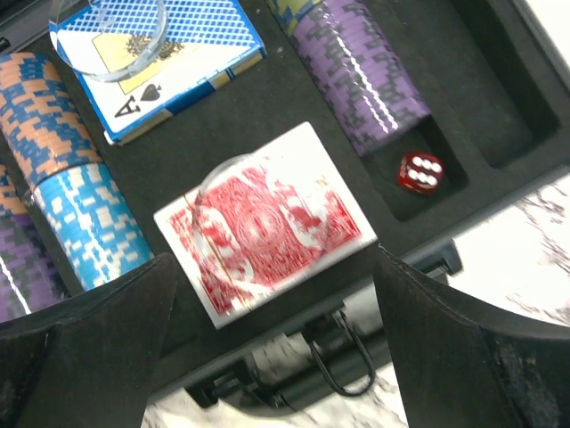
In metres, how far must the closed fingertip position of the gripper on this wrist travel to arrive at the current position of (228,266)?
0.032

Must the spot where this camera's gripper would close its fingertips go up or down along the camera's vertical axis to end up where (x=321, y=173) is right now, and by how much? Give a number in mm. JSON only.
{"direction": "up", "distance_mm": 40}

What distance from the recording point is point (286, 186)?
0.551 ft

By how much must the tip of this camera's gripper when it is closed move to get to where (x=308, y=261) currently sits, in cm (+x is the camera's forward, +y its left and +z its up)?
(1.8, -1.6, -0.2)

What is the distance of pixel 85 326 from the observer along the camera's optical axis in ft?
0.271

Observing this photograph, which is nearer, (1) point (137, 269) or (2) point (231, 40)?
(1) point (137, 269)

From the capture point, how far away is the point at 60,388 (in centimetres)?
7.4

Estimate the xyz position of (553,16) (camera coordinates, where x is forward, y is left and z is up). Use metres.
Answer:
(0.215, -0.165, 0.124)

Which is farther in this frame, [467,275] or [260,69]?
[467,275]

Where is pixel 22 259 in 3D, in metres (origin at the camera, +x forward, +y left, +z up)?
(0.177, 0.136, -0.022)

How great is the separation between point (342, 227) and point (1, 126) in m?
0.182

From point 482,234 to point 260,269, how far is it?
0.145 meters

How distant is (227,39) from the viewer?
169 millimetres

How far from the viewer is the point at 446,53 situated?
0.191 meters

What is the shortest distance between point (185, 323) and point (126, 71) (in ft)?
0.424

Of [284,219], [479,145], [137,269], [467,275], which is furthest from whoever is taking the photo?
[467,275]

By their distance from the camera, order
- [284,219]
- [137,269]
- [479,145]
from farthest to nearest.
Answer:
[479,145]
[284,219]
[137,269]

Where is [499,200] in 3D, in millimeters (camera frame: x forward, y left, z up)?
(166, -102, 8)

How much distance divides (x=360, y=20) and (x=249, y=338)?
16.0 cm

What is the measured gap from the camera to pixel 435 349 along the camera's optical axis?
0.283 feet

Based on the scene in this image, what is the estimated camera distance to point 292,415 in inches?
8.92

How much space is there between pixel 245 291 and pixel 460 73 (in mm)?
164

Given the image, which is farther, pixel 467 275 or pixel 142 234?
pixel 467 275

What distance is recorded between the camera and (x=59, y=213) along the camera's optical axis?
0.167 meters

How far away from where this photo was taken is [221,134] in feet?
0.582

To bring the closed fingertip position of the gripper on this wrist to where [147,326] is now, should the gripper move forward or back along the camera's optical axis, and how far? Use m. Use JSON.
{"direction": "back", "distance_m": 0.031}

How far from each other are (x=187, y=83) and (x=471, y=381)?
16.6 cm
